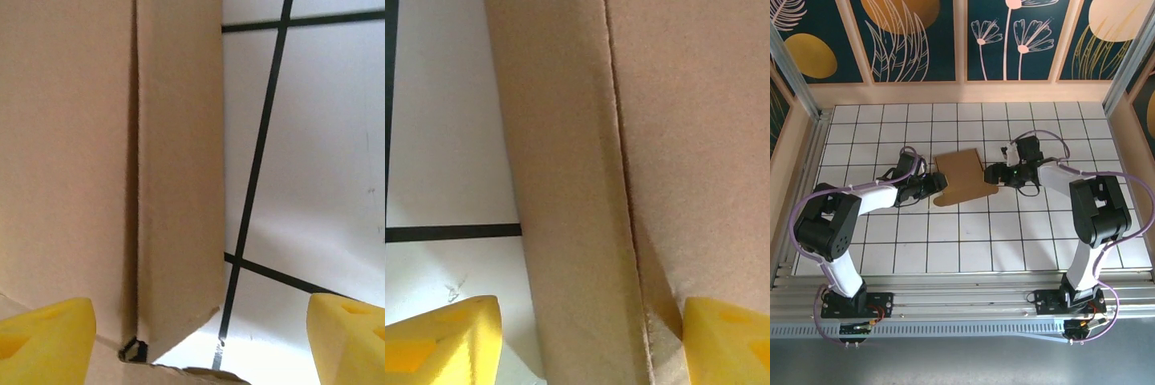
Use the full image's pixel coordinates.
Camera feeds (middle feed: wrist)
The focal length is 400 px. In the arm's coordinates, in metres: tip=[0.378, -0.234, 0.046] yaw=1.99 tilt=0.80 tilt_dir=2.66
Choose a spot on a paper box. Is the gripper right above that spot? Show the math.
Paper box: at (745, 110)
Where the gripper would land: (589, 315)
Offset right in the image ≈ 0.043 m
Offset up in the image ≈ 0.051 m
Image right, in the arm's axes = (cos(yaw), sin(yaw)) = (cos(1.99), sin(1.99)) = (-0.407, 0.913)
Image up, in the arm's axes = (-sin(yaw), cos(yaw)) = (-0.913, -0.407)
Move = offset right * image right + offset up * image up = 0.043 * (-0.407, 0.913) + 0.051 * (-0.913, -0.407) = (-0.064, 0.019) m
Target = tip + move = (0.378, -0.234) + (-0.064, 0.019) = (0.314, -0.215) m
Length of the move = sqrt((-0.064)^2 + 0.019^2) = 0.067 m
Lined up (within 0.02 m)? 0.067 >= 0.02, so no
